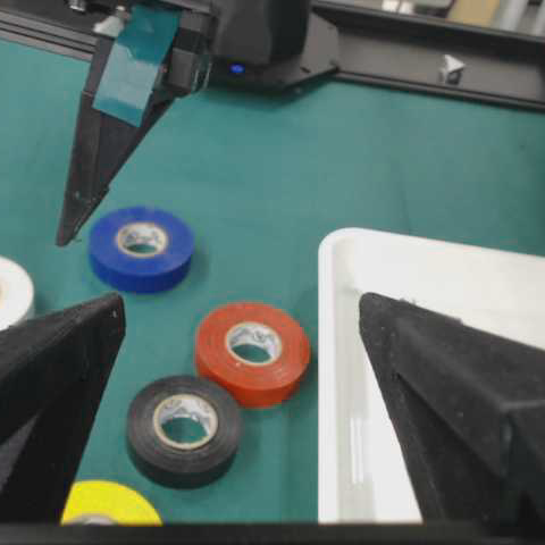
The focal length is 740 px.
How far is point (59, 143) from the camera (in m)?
0.605
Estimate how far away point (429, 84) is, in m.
0.763
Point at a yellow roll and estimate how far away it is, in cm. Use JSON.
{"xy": [95, 502], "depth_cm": 36.7}
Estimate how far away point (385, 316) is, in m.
0.138
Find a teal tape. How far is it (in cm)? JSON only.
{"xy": [141, 48], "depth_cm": 29.5}
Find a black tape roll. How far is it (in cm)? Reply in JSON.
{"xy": [174, 464], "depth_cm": 39.0}
